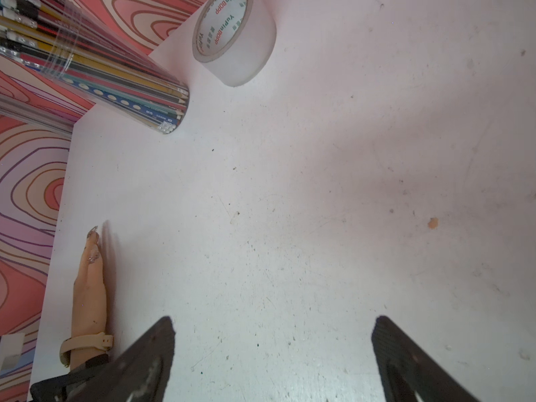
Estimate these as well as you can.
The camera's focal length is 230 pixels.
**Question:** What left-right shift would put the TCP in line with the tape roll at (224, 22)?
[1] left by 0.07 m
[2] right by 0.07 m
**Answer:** 1

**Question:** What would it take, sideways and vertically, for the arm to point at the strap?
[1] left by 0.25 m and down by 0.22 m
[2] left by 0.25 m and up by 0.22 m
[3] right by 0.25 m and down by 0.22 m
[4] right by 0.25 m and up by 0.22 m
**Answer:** 1

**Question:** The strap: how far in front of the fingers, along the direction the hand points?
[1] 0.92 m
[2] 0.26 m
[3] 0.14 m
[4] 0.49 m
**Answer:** 3

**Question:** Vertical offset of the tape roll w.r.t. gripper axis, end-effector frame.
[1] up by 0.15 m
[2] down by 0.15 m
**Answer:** 1

